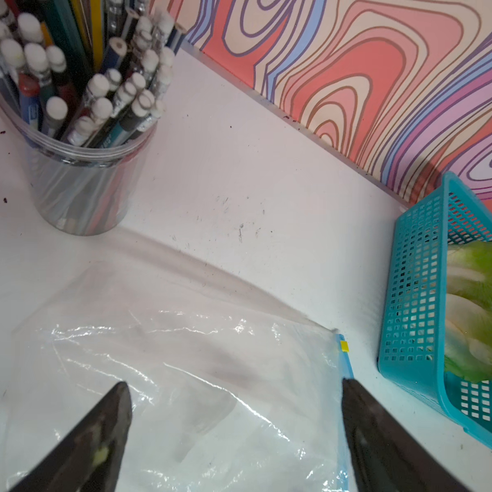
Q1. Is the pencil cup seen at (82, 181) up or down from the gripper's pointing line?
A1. Up.

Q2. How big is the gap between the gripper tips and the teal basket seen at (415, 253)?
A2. About 444 mm.

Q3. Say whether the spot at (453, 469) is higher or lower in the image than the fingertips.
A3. Lower.

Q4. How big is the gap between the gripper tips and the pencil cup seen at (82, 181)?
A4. About 157 mm.

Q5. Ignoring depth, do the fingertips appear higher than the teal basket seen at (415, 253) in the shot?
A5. No.

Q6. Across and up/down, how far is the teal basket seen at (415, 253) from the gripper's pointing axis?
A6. Right by 285 mm and down by 124 mm.

